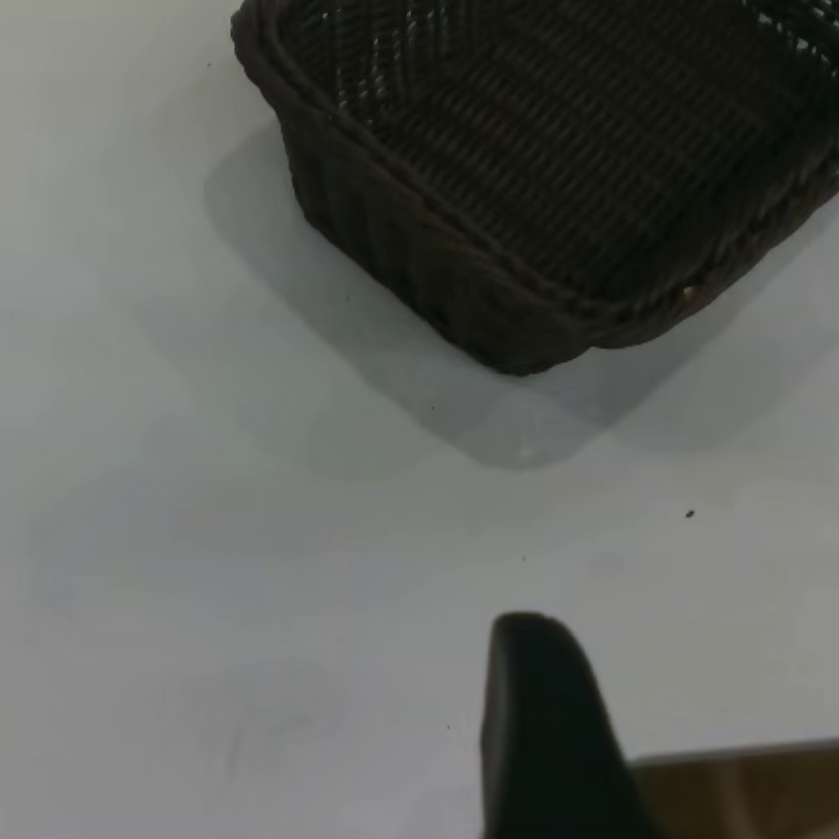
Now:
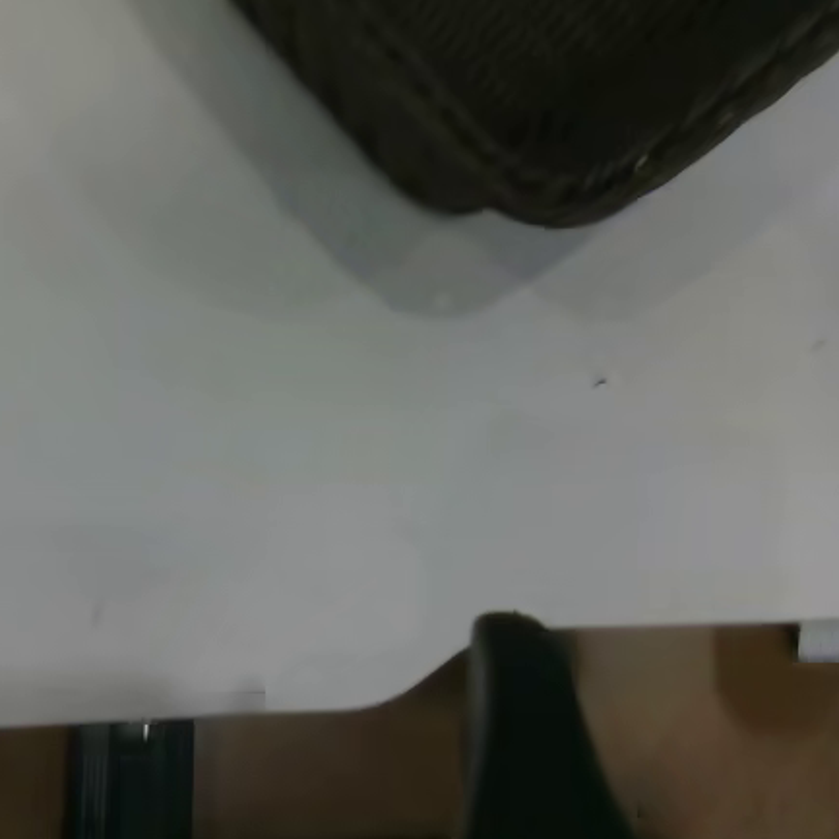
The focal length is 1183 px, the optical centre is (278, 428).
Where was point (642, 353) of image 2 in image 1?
[727, 483]
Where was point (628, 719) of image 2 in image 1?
out of view
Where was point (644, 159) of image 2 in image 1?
[688, 289]
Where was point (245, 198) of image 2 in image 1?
[335, 380]
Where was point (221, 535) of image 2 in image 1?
[343, 681]
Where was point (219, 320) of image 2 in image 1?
[322, 485]
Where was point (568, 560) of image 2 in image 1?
[688, 684]
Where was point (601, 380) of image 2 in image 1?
[692, 511]
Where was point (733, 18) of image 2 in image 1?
[757, 189]
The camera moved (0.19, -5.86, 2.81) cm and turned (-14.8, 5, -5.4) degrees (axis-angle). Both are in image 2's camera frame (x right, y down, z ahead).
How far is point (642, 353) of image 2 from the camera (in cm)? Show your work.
In image 1: (727, 483)
Lens distortion: small
With the camera's turn undone = (727, 483) rotated by (14.8, -5, 5.4) degrees = (626, 214)
Parallax in y = 214 - 353 = -139 px
Pixels from centre = 214 - 428 = -214 px
Depth = (focal length * move down - pixels from centre * move ahead) / parallax = (1183 * (-5.86) - (-214) * 2.81) / (-139) = (-6932.38 - (-601.34)) / (-139) = -6331.04 / (-139) = 45.5 cm
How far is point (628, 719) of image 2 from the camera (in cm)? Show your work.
In image 1: out of view, so can't triangulate
Estimated depth ~ 131.0 cm
